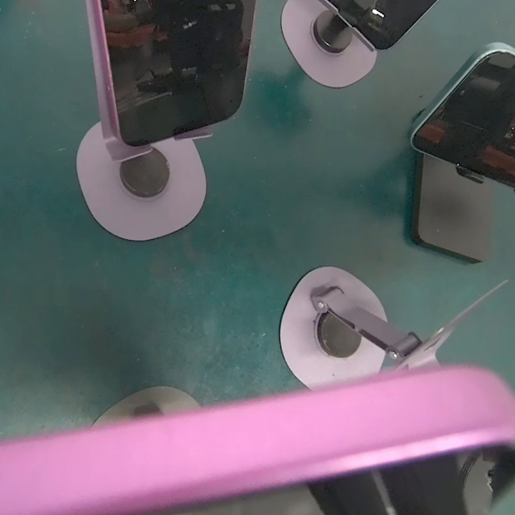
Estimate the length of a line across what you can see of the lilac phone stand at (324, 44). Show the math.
Physical size ~ 8.2 cm
Opposite edges: (285, 5), (359, 79)
Apparent size = sqrt((359 - 285)**2 + (79 - 5)**2) = 105 px
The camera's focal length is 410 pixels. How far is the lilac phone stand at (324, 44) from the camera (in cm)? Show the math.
Depth = focal length * physical size / apparent size = 410 * 8.2 / 105 = 32.0 cm
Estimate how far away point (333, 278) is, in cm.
29.7
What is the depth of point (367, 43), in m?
0.282
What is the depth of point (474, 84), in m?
0.241
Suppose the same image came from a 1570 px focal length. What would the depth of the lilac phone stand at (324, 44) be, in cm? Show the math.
Depth = focal length * physical size / apparent size = 1570 * 8.2 / 105 = 122.6 cm
